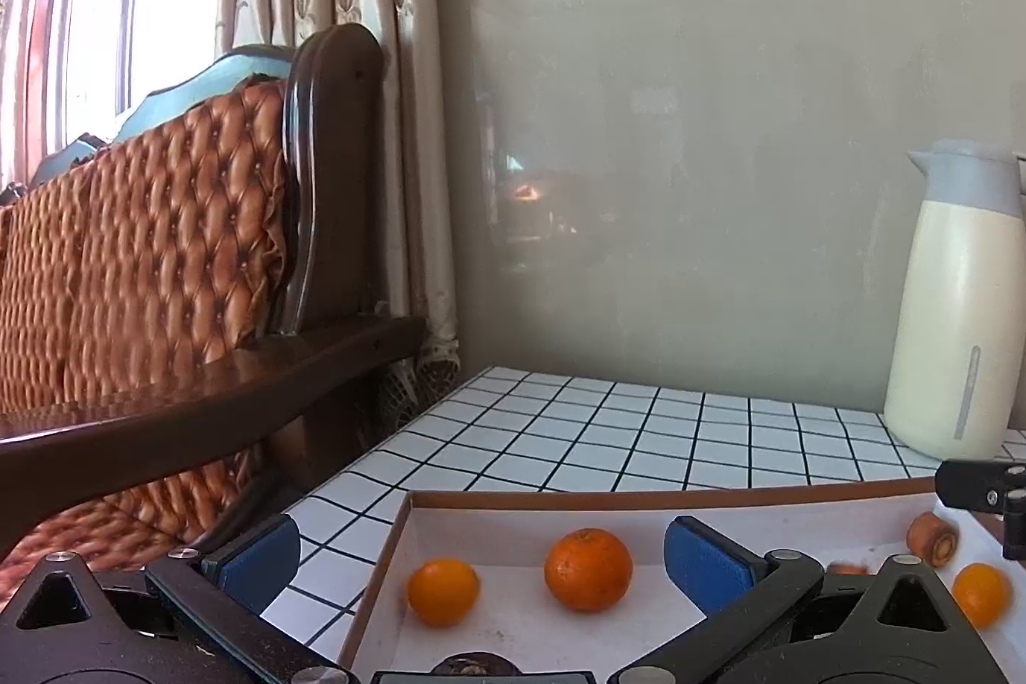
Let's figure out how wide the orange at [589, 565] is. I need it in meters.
Approximately 0.042 meters.
